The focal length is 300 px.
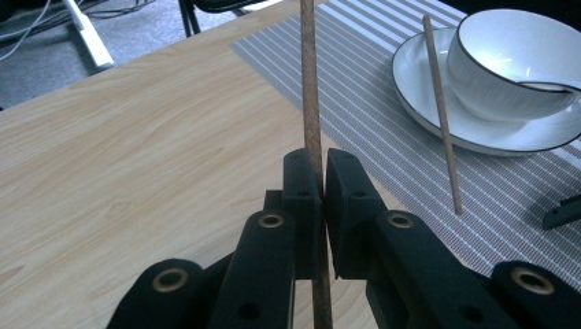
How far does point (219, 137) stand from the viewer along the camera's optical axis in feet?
0.949

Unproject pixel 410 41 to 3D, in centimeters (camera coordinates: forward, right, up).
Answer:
(32.2, 13.3, 13.4)

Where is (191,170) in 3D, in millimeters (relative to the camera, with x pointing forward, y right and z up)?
(268, -88, -6)

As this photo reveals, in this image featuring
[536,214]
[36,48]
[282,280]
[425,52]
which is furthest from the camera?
[36,48]

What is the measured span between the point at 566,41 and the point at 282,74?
0.861 ft

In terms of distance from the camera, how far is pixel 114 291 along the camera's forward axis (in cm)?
21.0

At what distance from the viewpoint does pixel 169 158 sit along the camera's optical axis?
10.87 inches

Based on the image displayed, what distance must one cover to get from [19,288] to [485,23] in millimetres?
443

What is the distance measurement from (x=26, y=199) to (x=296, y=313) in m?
0.248

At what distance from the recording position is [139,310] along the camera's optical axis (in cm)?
5.1

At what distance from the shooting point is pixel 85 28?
1.434 meters

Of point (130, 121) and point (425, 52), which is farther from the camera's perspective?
point (425, 52)

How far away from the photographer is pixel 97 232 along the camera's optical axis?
23.6 centimetres

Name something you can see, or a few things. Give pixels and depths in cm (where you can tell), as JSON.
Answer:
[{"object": "white plate", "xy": [418, 88], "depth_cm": 31.1}, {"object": "white bowl", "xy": [506, 62], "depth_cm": 28.0}, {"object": "striped placemat", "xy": [356, 76], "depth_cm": 33.6}, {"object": "brown wooden chopstick", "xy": [310, 82]}]

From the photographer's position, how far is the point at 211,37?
387mm

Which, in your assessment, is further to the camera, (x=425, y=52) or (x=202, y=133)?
(x=425, y=52)

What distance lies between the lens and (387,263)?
6.5cm
